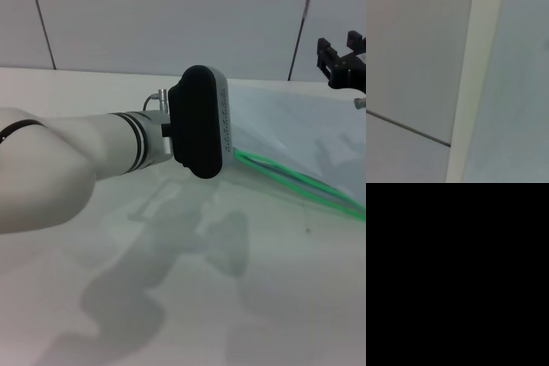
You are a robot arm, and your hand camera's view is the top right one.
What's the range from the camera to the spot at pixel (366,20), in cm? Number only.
37.6

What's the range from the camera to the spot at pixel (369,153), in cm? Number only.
35.8

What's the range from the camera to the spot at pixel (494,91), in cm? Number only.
40.6

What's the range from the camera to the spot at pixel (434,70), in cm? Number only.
42.9

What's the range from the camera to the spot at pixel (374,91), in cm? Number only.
37.0

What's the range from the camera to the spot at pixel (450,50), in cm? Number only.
45.3

